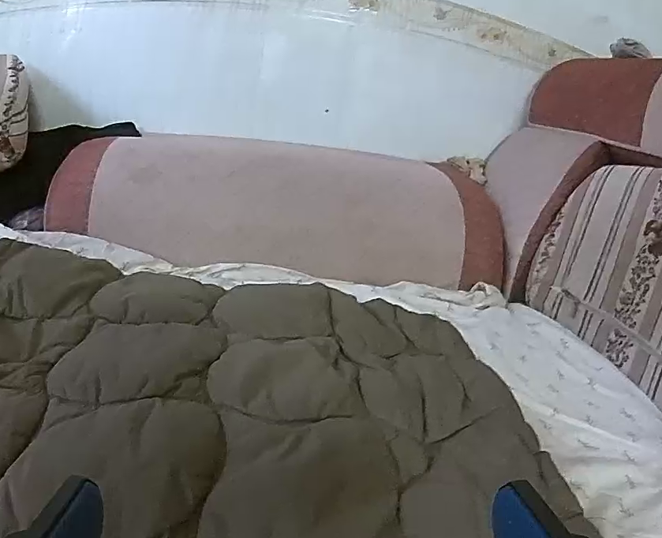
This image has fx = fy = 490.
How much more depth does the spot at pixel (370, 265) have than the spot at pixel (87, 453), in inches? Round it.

23 inches

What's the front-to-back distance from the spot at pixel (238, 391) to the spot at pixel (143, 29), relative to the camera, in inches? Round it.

25 inches

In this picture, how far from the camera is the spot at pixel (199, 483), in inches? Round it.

7 inches

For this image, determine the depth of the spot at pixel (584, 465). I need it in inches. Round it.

15 inches

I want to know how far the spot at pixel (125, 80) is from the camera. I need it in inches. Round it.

36 inches

